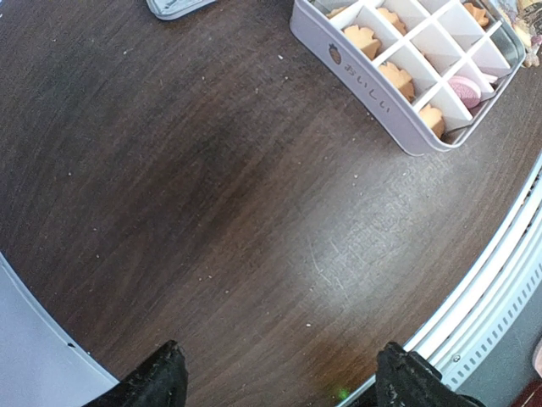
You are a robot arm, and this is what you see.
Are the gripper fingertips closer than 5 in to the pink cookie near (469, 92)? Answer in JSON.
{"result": false}
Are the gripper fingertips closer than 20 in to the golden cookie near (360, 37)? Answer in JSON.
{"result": true}
